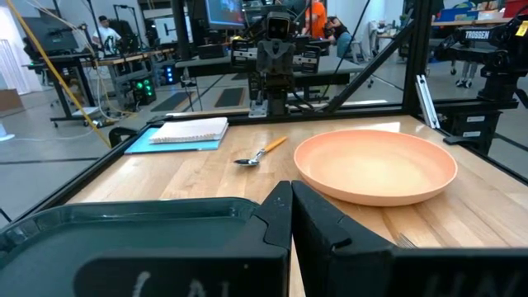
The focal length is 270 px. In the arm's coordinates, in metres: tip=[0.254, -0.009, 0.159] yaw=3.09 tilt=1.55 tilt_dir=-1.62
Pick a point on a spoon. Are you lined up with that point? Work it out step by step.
Spoon: pixel (248, 162)
Going straight down, the gripper lands: below the image
Offset right in the image ≈ -0.057 m
Offset up in the image ≈ 0.371 m
Image right, in the arm's axes = (cos(yaw), sin(yaw)) = (cos(3.09), sin(3.09)) = (-0.999, 0.052)
Image up, in the arm's axes = (-sin(yaw), cos(yaw)) = (-0.052, -0.999)
Move = offset right × image right + offset up × image up = -0.057 × (-0.999, 0.052) + 0.371 × (-0.052, -0.999) = (0.038, -0.374) m
Goal = tip + move = (0.254, -0.009) + (0.038, -0.374) = (0.292, -0.383) m
Distance to move = √(0.038² + (-0.374)²) = 0.376 m
Lined up (within 0.02 m)? 0.376 ≥ 0.02, so no
